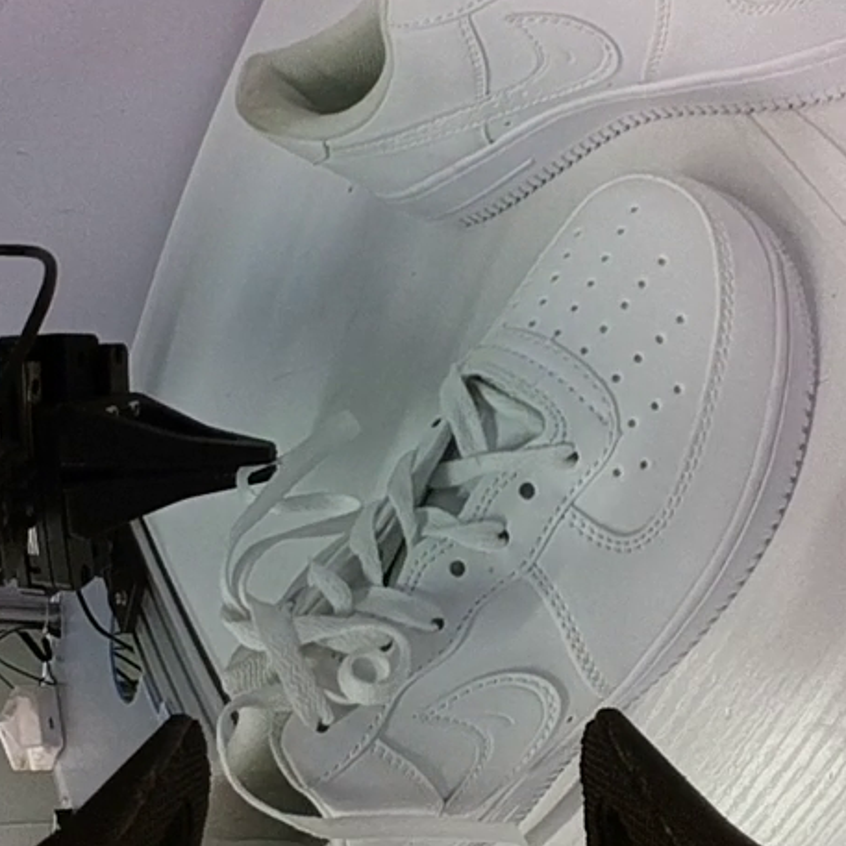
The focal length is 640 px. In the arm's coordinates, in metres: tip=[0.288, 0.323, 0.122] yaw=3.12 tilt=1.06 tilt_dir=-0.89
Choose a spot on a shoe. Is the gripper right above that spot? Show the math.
Shoe: at (460, 87)
Going straight down, the gripper lands at: (705, 654)
Gap right in the image ≈ -0.023 m
Gap up in the image ≈ 0.178 m
Image right, in the arm's axes = (cos(yaw), sin(yaw)) = (cos(3.12), sin(3.12)) = (-1.000, 0.022)
Image up, in the arm's axes = (-sin(yaw), cos(yaw)) = (-0.022, -1.000)
Move = gap right × image right + gap up × image up = -0.023 × (-1.000, 0.022) + 0.178 × (-0.022, -1.000) = (0.019, -0.179) m
New position = tip + move = (0.288, 0.323) + (0.019, -0.179) = (0.307, 0.144) m
Length of the move = √(0.019² + (-0.179)²) = 0.180 m
Lined up (within 0.02 m)? 0.180 ≥ 0.02, so no
